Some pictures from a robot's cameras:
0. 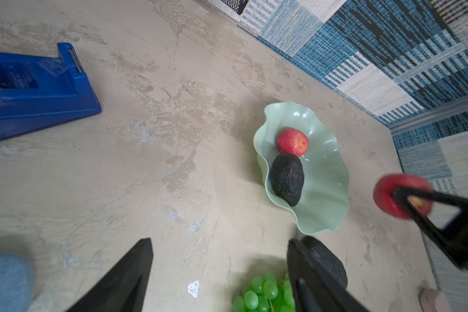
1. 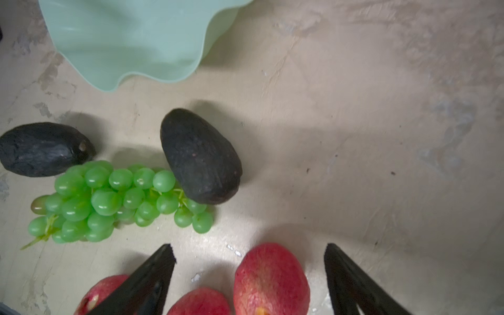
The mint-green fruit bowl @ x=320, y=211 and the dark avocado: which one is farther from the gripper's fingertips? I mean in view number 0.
the mint-green fruit bowl
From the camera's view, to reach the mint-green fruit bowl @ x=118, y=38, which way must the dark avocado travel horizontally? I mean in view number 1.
left
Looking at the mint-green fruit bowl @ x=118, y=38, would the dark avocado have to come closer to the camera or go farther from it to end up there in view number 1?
farther
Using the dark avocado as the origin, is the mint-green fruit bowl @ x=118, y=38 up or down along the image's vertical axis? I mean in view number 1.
up
